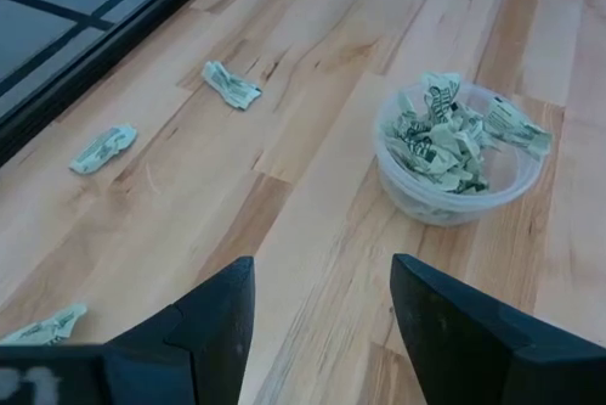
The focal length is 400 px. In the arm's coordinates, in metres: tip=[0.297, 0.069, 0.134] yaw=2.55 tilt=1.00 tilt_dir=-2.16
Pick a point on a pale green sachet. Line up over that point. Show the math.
Pale green sachet: pixel (46, 332)
Where the gripper would land: (308, 390)
Gap right in the image ≈ -0.154 m
Gap up in the image ≈ 0.029 m
Image right, in the arm's axes = (cos(yaw), sin(yaw)) = (cos(2.55), sin(2.55)) = (-0.830, 0.558)
Image up, in the arm's axes = (-sin(yaw), cos(yaw)) = (-0.558, -0.830)
Move = gap right * image right + gap up * image up = -0.154 * (-0.830, 0.558) + 0.029 * (-0.558, -0.830) = (0.112, -0.110) m
New position = tip + move = (0.297, 0.069) + (0.112, -0.110) = (0.409, -0.041) m
Length of the move = sqrt(0.112^2 + (-0.110)^2) = 0.157 m
Lined up to begin with (within 0.02 m)? 0.157 >= 0.02, so no
